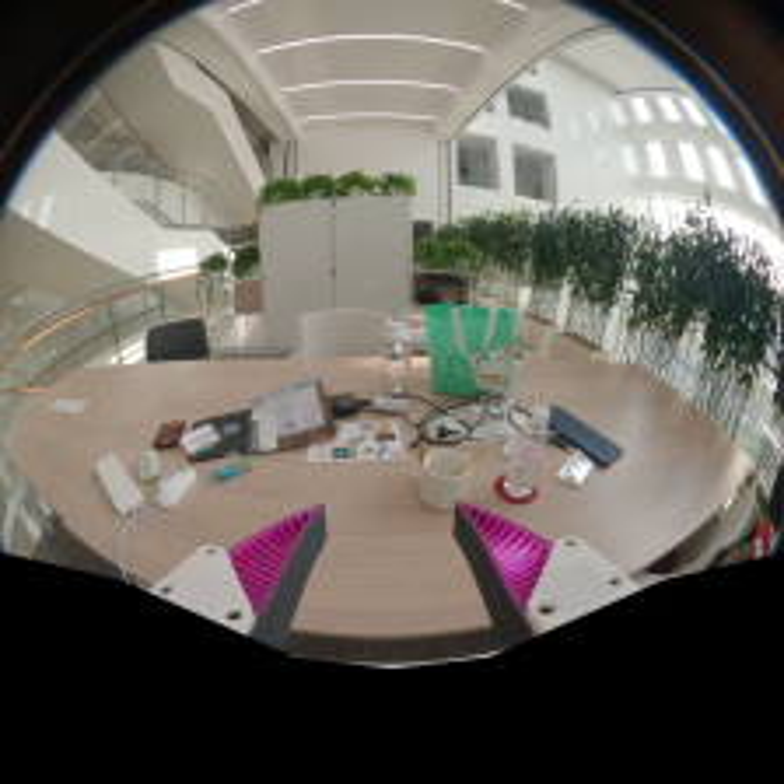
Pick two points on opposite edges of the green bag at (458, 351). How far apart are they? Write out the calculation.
True size: about 24.1 cm
Opposite edges: (428, 351), (512, 351)
Size in the image = 512 - 428 = 84 px
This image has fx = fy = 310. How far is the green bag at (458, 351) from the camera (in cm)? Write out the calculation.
Depth = focal length * true size / size in the image = 310 * 24.1 / 84 = 88.9 cm
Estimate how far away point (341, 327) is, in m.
1.238
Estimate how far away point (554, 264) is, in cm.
295.4
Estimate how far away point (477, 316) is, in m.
0.793
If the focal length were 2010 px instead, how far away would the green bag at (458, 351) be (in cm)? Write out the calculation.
Depth = focal length * true size / size in the image = 2010 * 24.1 / 84 = 576.7 cm
